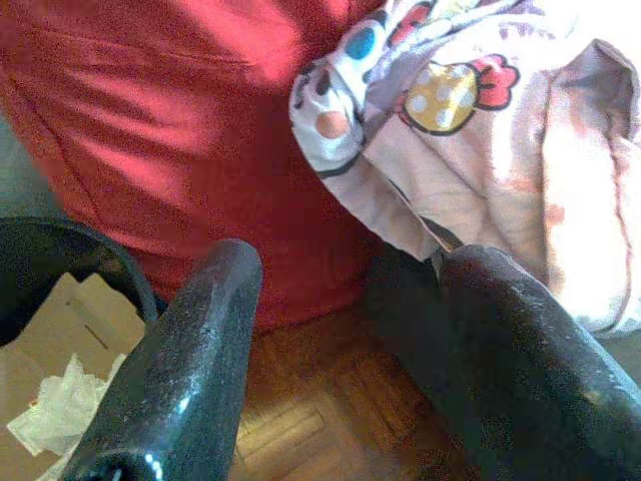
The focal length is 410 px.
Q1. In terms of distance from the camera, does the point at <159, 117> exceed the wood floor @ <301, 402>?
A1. nope

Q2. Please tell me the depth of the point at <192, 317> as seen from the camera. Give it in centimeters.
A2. 6.7 cm

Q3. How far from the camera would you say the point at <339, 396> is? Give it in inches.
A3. 24.1 in

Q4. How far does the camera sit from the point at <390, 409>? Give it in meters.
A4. 0.606 m

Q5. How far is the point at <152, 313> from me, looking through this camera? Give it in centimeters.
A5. 37.2 cm

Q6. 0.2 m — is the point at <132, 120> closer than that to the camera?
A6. nope

